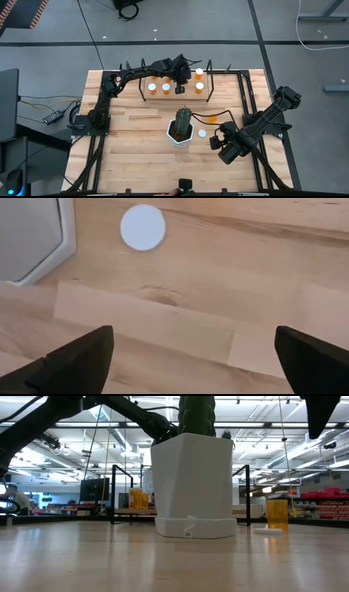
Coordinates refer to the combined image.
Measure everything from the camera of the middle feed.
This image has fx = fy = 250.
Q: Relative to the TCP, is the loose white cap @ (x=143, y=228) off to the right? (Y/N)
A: N
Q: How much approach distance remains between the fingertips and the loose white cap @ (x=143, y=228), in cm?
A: 16 centimetres
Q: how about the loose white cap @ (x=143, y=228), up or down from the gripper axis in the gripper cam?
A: up
